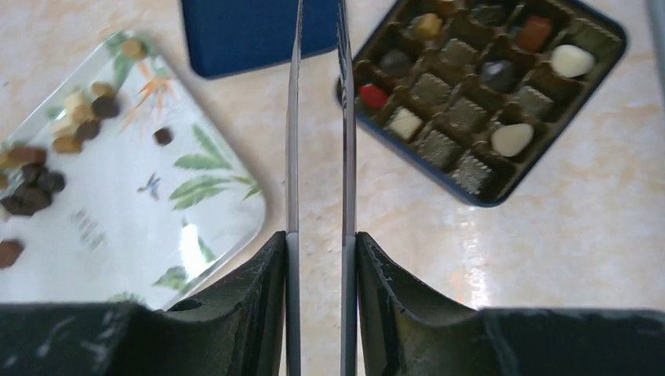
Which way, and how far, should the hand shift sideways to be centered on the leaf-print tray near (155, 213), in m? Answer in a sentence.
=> The left/right gap between the gripper fingers and the leaf-print tray near (155, 213) measures 0.206 m to the left.
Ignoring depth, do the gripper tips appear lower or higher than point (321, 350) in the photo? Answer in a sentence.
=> The gripper tips are higher in the photo.
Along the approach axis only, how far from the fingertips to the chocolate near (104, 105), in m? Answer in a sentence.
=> To be level with the chocolate near (104, 105), the gripper must still advance 0.255 m.
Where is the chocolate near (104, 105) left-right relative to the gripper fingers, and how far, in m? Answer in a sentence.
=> In the left-right direction, the chocolate near (104, 105) is displaced from the claw by 0.267 m to the left.
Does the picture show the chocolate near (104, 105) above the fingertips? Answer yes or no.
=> Yes.
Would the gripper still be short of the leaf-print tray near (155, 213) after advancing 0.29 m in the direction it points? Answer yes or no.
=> no
